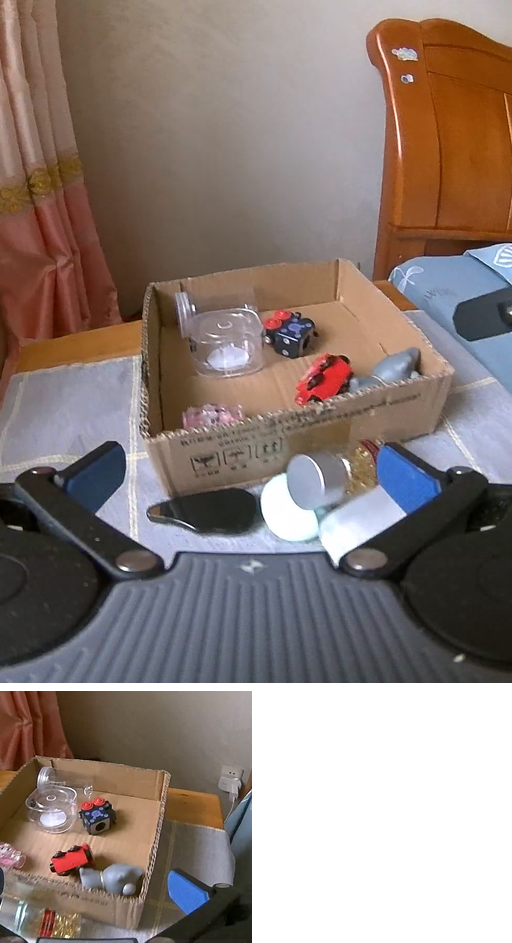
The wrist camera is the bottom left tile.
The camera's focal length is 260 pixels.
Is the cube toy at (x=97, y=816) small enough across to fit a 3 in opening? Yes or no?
yes

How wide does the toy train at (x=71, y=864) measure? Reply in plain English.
The toy train at (x=71, y=864) has a width of 1.0 in.

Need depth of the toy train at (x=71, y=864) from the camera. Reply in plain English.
Along the camera's viewing axis, the toy train at (x=71, y=864) is 12.3 in out.

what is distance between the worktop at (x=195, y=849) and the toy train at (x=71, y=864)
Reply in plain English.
In the real scene, the worktop at (x=195, y=849) and the toy train at (x=71, y=864) are separated by 8.1 in, point to point.

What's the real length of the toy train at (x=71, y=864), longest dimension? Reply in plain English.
The object referred to as the toy train at (x=71, y=864) is roughly 2.2 in long.

